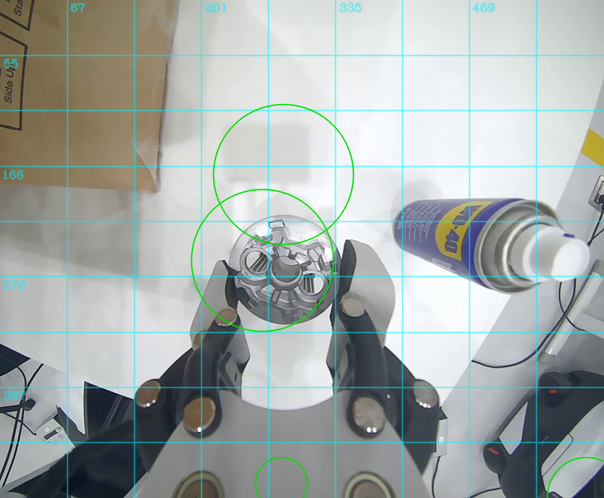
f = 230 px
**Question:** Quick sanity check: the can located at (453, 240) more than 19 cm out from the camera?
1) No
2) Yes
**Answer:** 1

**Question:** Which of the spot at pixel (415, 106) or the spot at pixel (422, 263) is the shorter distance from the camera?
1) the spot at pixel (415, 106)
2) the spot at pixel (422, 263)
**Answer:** 1

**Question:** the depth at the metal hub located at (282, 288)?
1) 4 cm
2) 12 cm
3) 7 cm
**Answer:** 2

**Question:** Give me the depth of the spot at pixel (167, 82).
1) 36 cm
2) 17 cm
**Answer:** 2

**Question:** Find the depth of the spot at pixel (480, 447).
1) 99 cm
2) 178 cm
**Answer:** 1

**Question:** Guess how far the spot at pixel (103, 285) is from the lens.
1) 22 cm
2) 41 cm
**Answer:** 1

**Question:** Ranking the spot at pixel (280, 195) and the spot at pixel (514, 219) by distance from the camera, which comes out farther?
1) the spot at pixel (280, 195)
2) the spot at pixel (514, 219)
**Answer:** 1

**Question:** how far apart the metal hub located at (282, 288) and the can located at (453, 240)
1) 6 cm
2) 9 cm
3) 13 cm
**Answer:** 2

